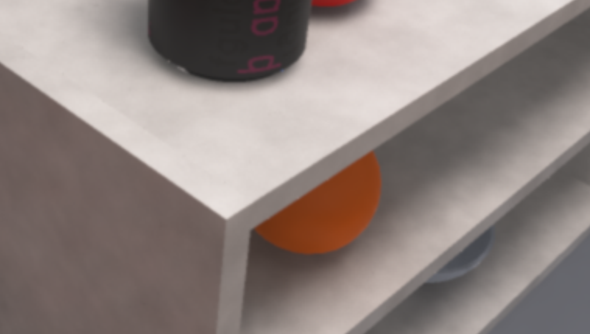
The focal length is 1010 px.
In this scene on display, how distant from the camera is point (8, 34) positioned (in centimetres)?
43.5

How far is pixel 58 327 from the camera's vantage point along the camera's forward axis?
0.486m

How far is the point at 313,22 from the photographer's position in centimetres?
47.1

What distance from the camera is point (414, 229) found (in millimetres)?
567

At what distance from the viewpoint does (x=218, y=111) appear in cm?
40.7

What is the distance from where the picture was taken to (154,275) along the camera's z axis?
0.405m

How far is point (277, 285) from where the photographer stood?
1.710 ft

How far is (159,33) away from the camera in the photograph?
1.373 feet

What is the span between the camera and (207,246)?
371mm
